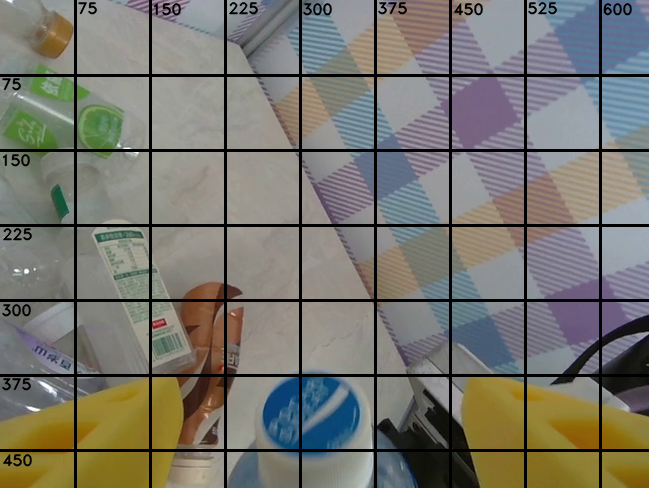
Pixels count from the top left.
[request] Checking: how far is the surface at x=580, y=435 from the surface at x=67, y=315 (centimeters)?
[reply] 29.7
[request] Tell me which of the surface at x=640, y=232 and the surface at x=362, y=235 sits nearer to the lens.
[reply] surface at x=640, y=232
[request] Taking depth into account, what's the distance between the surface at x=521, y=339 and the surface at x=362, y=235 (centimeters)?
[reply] 32.2
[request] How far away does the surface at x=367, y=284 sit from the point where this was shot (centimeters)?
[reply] 76.3
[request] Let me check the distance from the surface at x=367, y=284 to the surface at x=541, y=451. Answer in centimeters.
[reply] 70.4
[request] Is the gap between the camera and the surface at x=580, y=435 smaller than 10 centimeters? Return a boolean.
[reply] True
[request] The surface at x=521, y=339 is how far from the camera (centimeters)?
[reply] 65.7
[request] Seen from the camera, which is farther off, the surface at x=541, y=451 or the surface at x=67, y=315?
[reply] surface at x=67, y=315
